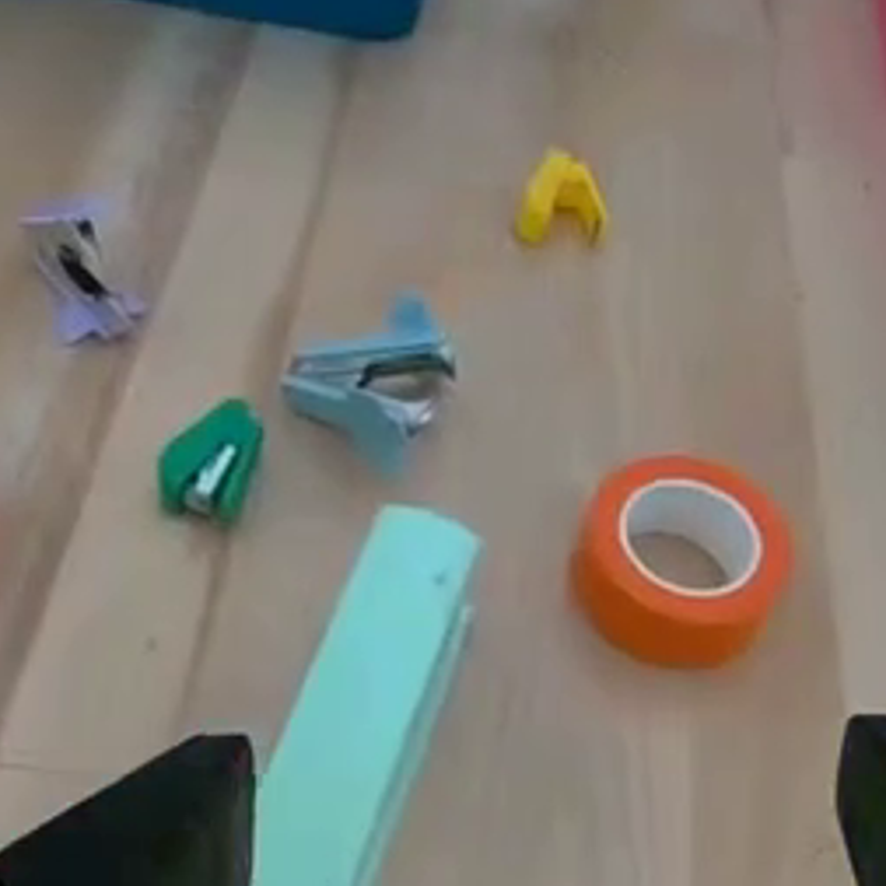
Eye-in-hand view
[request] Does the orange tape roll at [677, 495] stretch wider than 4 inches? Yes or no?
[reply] no
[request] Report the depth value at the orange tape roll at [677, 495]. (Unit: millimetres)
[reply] Its depth is about 348 millimetres.
